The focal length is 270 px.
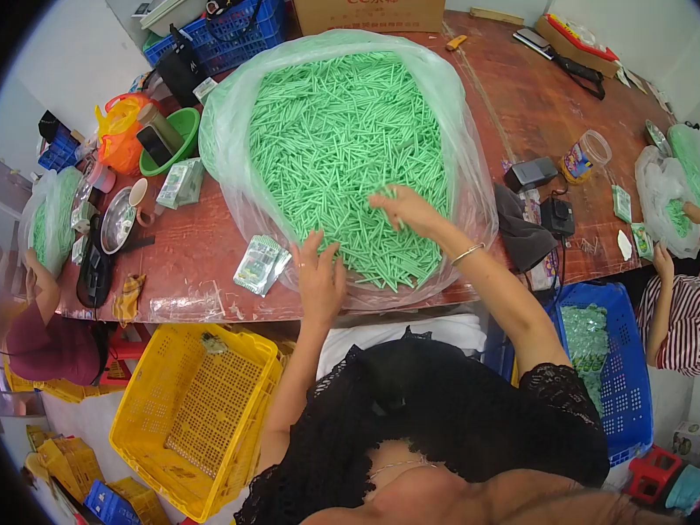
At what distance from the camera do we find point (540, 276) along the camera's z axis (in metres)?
0.469

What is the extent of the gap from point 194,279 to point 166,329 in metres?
0.330

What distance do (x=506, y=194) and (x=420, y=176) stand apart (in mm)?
176

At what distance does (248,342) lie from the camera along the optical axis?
2.274 ft

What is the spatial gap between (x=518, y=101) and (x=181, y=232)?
100.3 cm

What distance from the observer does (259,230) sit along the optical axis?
53.3cm

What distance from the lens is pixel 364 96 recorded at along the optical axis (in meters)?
0.516

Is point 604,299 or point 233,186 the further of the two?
point 604,299

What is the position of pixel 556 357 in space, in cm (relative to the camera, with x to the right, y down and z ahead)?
(26.1, 12.3, 25.2)

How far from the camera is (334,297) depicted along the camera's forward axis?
43.3 centimetres

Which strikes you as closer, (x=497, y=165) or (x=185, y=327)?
(x=497, y=165)

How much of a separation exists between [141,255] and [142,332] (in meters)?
0.925

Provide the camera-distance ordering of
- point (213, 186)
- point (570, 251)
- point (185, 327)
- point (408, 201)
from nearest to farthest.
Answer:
point (408, 201) < point (570, 251) < point (213, 186) < point (185, 327)

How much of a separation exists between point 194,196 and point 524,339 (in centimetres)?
75.8

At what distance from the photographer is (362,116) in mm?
526

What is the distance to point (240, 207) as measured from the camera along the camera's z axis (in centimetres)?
50.3

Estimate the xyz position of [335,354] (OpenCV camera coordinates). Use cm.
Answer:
(-3.5, 20.2, 56.7)

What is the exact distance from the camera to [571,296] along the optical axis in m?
0.646

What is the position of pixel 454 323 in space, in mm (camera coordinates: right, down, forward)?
(239, 143, 577)

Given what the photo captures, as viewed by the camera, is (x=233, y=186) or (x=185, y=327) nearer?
(x=233, y=186)

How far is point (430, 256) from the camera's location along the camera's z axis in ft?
1.612

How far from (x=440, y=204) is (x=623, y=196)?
63.5cm

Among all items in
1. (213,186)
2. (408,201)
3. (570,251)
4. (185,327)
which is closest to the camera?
(408,201)
